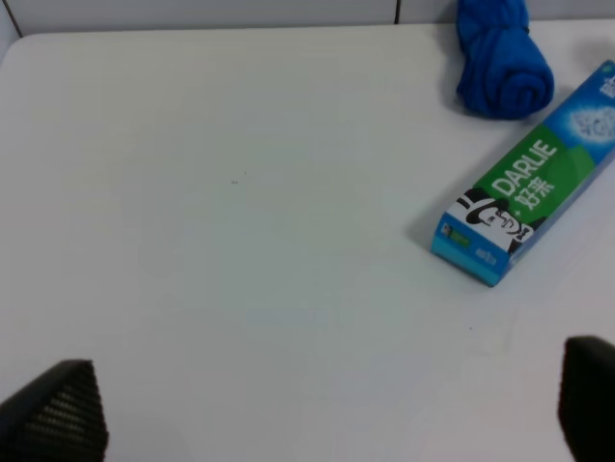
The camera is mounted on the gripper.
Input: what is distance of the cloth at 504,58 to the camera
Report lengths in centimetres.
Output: 50.0 cm
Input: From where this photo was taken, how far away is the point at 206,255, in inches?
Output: 17.5 in
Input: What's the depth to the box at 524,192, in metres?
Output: 0.423 m
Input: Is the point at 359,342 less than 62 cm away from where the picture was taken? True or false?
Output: true
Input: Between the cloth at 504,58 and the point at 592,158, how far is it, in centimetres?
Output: 11.7 cm
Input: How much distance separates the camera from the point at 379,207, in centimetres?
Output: 47.4 cm
